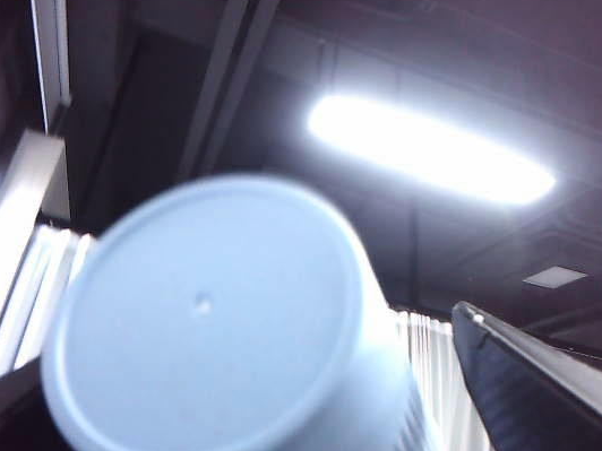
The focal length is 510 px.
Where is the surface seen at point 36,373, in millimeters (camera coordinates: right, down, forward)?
(-48, 27, 93)

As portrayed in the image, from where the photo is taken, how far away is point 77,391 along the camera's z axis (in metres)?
0.081

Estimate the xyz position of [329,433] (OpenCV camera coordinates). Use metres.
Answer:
(0.004, 0.033, 0.081)

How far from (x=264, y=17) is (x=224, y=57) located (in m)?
0.300

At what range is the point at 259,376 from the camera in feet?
0.265

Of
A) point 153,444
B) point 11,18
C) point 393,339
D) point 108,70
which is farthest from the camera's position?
point 108,70

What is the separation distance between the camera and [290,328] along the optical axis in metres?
0.084

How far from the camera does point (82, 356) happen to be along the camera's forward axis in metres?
0.085

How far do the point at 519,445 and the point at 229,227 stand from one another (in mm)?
66

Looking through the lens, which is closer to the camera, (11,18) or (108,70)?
(11,18)

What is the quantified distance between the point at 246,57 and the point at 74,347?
2726 mm

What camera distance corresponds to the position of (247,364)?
82 millimetres

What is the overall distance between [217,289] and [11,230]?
116.14 inches

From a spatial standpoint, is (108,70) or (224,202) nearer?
(224,202)

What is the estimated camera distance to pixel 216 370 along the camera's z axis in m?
0.083

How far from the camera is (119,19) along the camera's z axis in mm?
2596

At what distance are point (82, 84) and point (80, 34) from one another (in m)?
0.322

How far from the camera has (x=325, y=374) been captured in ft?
0.261

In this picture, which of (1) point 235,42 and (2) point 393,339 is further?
(1) point 235,42

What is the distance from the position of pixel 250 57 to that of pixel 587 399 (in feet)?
8.970

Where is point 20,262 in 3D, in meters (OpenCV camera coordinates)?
(-1.460, 0.195, 2.679)

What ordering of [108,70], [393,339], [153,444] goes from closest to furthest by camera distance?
[153,444], [393,339], [108,70]

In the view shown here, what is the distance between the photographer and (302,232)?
0.306 ft
